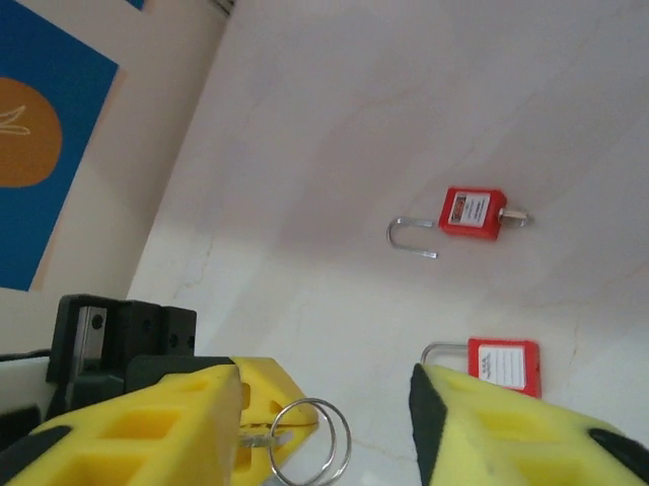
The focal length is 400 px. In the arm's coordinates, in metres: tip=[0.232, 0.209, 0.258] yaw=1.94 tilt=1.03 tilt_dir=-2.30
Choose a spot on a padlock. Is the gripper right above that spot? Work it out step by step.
Padlock: at (508, 363)
Where the gripper would land: (541, 404)
Offset right in the picture ≈ -0.012 m
Offset up in the picture ≈ 0.026 m
Picture right, in the arm's axes = (cos(yaw), sin(yaw)) = (cos(1.94), sin(1.94)) = (-0.361, 0.933)
Picture up, in the arm's axes = (-sin(yaw), cos(yaw)) = (-0.933, -0.361)
Move = offset right × picture right + offset up × picture up = -0.012 × (-0.361, 0.933) + 0.026 × (-0.933, -0.361) = (-0.020, -0.021) m
New position = tip + move = (0.232, 0.209) + (-0.020, -0.021) = (0.212, 0.188) m
Distance to move = √((-0.020)² + (-0.021)²) = 0.029 m
Lined up (within 0.02 m)? 0.029 ≥ 0.02, so no
